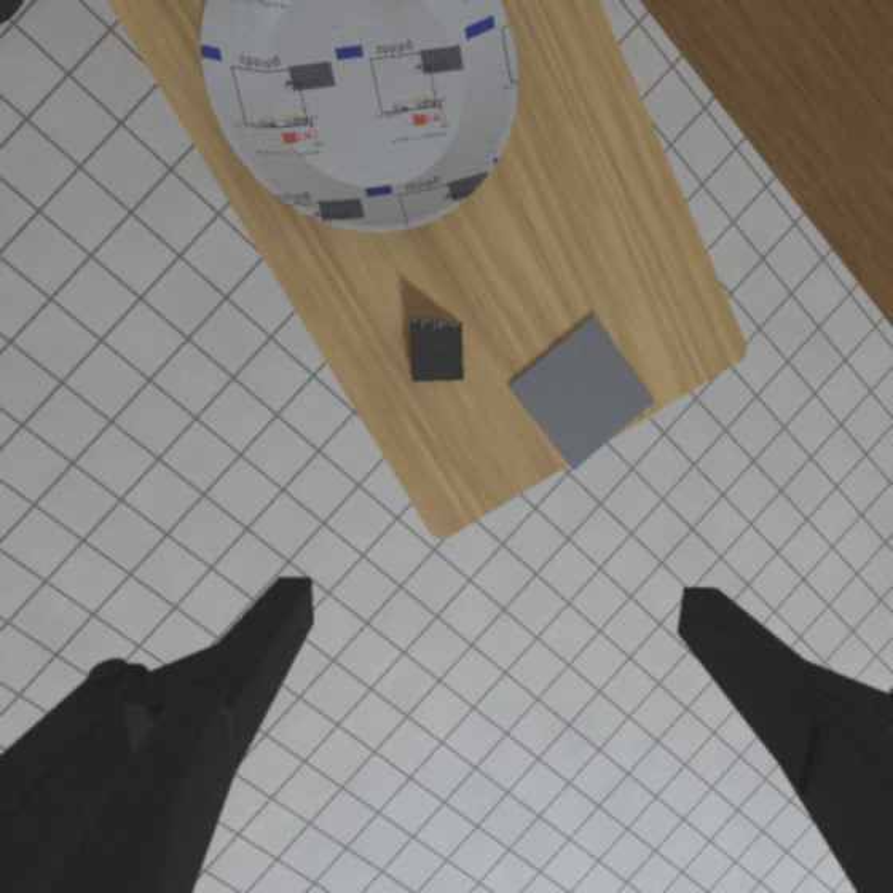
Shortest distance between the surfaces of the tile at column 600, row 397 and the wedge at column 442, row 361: 3.7cm
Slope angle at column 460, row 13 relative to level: 24°
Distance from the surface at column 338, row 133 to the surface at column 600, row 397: 28.4cm
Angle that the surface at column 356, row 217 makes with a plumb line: 64°
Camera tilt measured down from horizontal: 80°
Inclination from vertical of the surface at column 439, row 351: 51°
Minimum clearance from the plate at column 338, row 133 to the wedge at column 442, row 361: 6.3cm
